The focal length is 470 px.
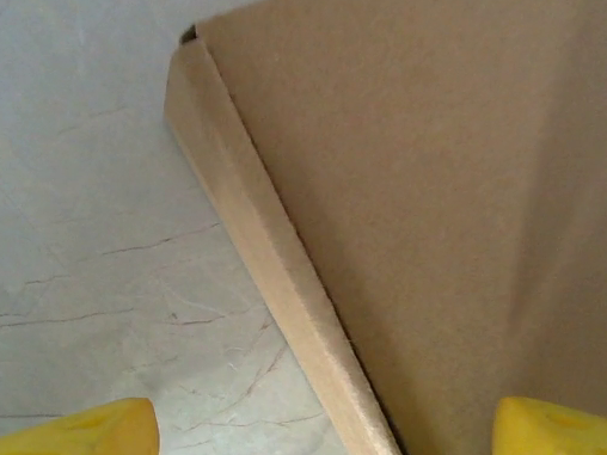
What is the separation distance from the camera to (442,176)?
0.104 m

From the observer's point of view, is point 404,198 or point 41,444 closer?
point 41,444

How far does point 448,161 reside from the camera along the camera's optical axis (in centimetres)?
10.5

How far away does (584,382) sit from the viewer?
11.3cm

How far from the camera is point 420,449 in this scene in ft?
0.306

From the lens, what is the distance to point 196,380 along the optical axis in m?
0.125

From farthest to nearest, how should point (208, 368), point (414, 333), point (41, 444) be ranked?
point (208, 368)
point (414, 333)
point (41, 444)

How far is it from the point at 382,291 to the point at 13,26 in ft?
0.342

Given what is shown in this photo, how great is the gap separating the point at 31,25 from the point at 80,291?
0.210 ft

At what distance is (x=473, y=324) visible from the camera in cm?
10.3

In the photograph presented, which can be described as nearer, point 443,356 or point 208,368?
point 443,356

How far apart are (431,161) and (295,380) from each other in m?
0.074

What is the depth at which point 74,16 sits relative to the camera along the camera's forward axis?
11.7 cm

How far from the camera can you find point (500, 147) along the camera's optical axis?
0.108 m

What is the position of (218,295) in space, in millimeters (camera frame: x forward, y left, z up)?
(127, 23, -18)

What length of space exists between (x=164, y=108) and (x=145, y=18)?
0.024 m

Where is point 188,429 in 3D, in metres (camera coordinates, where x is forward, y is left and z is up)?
(0.124, 0.031, -0.054)

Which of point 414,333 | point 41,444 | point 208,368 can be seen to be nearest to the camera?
point 41,444

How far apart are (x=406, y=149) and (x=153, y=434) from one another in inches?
3.10

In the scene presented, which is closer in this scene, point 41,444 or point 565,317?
point 41,444

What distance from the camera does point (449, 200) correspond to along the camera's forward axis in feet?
0.342

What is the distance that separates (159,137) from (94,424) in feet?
0.234

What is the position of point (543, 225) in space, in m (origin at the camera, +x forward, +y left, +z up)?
(0.110, -0.058, 0.001)
